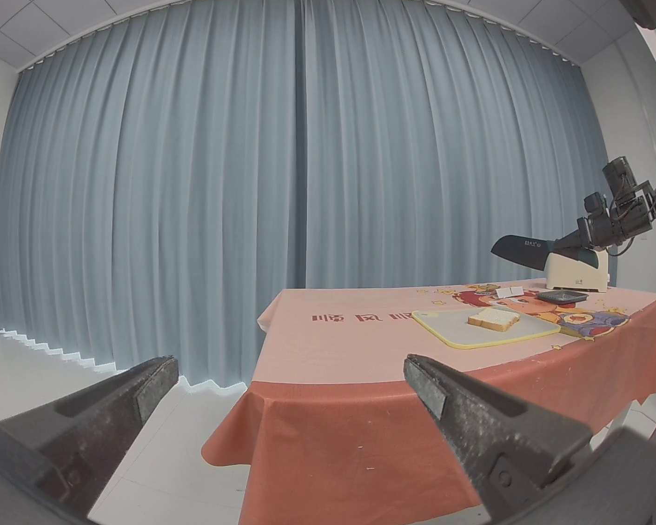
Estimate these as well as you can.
Question: what is distance of the surface at (464, 230) to the camera
In m, please. Return JSON.
Answer: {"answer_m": 1.42}

Question: Can you tell me which is farther away, the surface at (489, 234) or the surface at (146, 337)? Return JSON.
Answer: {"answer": "surface at (489, 234)"}

Question: How far off is the surface at (474, 209) from whoever took this picture? In m, please. Return JSON.
Answer: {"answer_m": 1.39}

Question: Any idea how far the surface at (146, 337) is from the surface at (210, 86)? In m, please. Return JSON.
Answer: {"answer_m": 1.65}

Question: how far away is the surface at (210, 86) from the camera in this shot
In m, please. Return JSON.
Answer: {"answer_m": 1.14}

